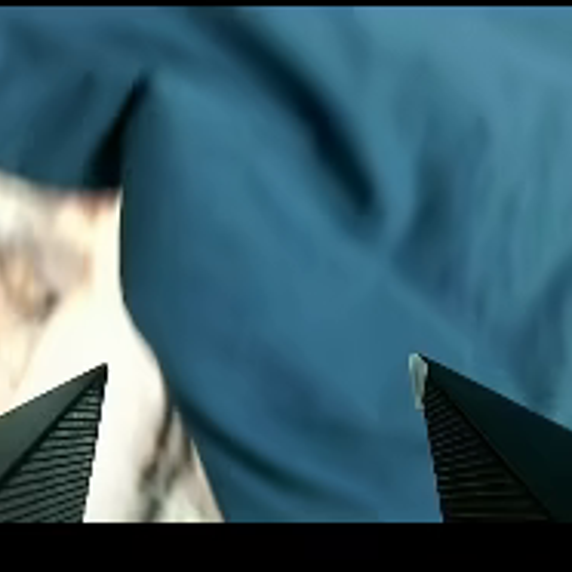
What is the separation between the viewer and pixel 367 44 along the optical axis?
384 mm

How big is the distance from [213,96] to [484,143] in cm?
17.2

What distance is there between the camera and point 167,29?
33.1 cm

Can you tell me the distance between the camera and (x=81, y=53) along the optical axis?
30.8 centimetres

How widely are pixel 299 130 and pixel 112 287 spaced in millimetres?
124

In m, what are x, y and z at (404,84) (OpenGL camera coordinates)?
(0.064, 0.109, -0.399)

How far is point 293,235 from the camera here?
1.192 ft

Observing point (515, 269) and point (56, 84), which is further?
point (515, 269)

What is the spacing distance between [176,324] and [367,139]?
0.140 metres

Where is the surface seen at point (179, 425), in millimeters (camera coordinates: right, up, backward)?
(-49, -65, -340)

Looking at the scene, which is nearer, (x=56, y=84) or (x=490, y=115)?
(x=56, y=84)

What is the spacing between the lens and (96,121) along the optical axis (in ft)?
1.032

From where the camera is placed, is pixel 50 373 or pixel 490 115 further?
pixel 490 115

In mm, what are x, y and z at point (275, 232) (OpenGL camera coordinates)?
(-5, 26, -357)

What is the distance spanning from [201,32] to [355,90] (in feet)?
0.284

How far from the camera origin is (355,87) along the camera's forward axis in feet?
1.247

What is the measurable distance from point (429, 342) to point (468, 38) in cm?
17.4

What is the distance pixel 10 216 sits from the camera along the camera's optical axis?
30.0 centimetres

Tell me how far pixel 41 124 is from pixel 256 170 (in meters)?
0.101

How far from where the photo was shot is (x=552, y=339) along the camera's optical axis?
0.467m

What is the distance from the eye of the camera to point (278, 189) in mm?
359
